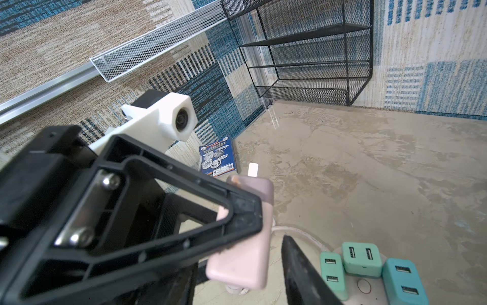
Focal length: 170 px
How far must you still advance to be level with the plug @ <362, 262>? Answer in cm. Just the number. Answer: 6.5
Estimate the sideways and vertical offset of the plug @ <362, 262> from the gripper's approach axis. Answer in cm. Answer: right by 15.0, down by 11.9
